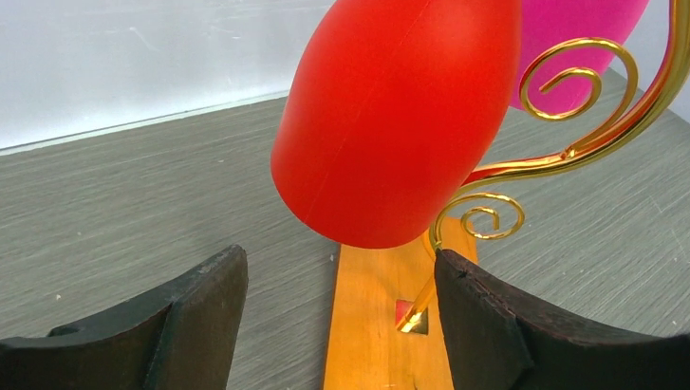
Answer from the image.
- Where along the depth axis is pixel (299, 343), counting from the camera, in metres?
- The depth is 0.296 m.
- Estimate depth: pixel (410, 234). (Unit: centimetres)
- Approximately 16.8 cm.
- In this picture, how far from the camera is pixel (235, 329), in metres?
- Roughly 0.134 m from the viewpoint.
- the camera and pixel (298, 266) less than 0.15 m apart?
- no
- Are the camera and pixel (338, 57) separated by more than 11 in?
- no
